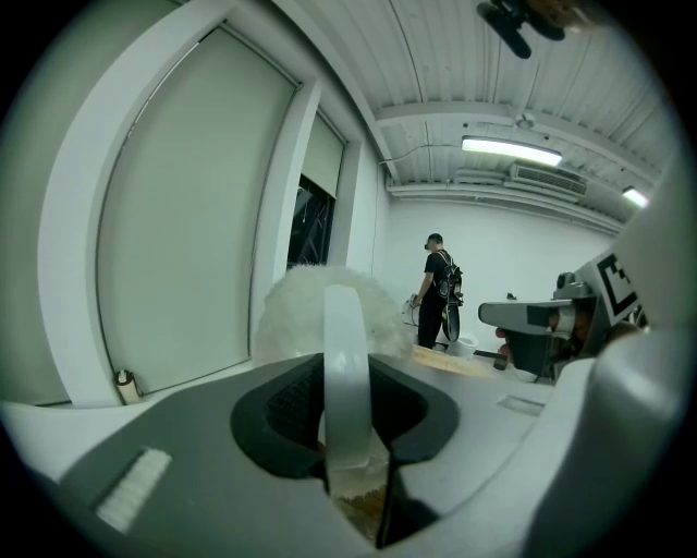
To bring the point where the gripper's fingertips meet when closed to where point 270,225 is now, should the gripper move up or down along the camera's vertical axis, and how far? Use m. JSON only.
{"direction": "up", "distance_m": 0.351}

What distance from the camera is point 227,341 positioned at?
82.7 centimetres

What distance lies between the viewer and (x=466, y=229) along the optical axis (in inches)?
93.57

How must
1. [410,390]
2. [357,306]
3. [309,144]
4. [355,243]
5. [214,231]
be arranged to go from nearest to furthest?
[410,390], [357,306], [214,231], [309,144], [355,243]

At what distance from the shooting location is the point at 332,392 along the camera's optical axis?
2.79 inches

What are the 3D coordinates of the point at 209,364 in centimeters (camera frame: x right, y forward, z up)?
(-76.8, 72.4, -50.8)

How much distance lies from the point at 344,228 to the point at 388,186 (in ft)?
5.021

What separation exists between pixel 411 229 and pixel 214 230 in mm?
2848

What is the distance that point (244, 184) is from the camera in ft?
2.634

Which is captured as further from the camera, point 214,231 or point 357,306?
point 214,231

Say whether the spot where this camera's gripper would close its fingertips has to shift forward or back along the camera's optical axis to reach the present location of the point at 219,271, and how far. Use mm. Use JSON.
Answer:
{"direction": "forward", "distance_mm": 657}

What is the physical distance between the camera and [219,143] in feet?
1.981

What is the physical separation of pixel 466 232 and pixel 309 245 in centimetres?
256.9

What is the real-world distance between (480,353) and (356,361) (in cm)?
328.0

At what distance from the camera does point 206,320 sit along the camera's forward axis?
0.716m

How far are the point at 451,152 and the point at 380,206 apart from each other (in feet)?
4.373

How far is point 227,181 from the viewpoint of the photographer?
0.709 meters

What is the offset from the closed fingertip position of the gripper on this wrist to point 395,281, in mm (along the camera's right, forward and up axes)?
(922, 2748, -44)

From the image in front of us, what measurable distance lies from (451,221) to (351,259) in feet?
6.827

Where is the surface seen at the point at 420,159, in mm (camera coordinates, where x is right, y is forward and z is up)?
(1191, 2095, 1801)

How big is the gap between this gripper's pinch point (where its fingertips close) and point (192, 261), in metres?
0.917

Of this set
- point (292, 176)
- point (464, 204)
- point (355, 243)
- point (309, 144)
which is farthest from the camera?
point (464, 204)

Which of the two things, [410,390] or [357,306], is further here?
[357,306]

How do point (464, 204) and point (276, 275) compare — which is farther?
point (464, 204)

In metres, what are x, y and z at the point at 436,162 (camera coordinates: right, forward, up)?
(1.446, 2.080, 1.776)

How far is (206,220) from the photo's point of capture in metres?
0.664

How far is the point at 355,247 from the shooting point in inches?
70.84
